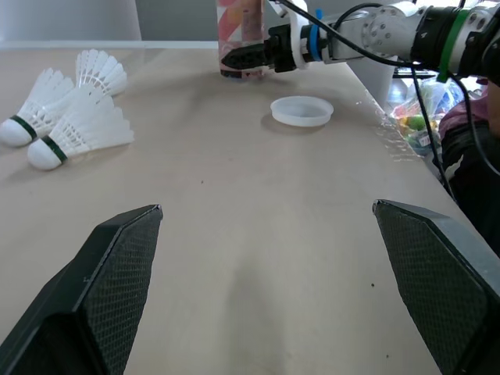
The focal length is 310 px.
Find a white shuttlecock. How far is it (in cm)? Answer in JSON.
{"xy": [49, 99], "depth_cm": 31.1}
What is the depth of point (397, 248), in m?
0.09
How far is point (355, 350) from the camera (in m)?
0.14
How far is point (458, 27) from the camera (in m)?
0.30
